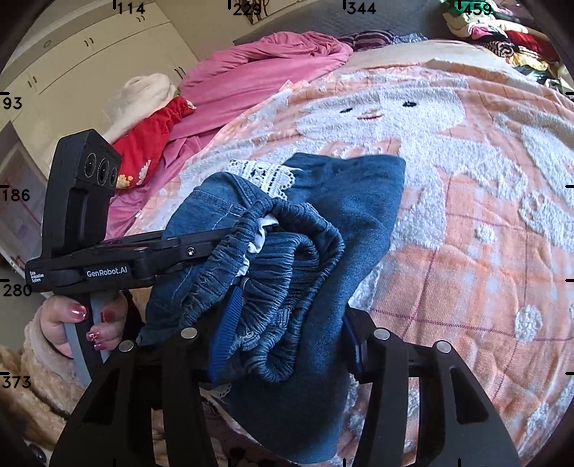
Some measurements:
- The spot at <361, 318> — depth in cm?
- ~8.7 centimeters.
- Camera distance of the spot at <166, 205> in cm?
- ~45.3 centimeters.
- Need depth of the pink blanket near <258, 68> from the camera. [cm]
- ~65.0 centimeters.
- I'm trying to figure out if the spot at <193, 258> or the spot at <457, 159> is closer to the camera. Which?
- The spot at <193, 258>.
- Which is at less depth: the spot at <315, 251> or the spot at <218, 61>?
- The spot at <315, 251>.
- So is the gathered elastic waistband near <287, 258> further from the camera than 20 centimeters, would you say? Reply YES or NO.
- NO.
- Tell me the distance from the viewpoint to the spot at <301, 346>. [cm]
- ~9.4 centimeters.
